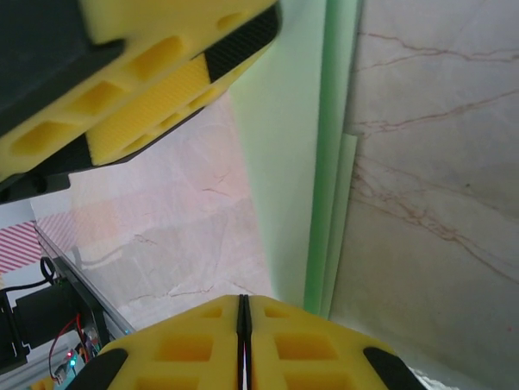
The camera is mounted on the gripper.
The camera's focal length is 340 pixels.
how far in front of the tool tip is the pale-green paper sheet located at (290, 94), along the approach
Answer:
About 2.3 cm
I need to point straight at the pale-green paper sheet located at (290, 94). How much left/right, how much up/down?
Answer:
Right 1.2 cm, then up 5.4 cm
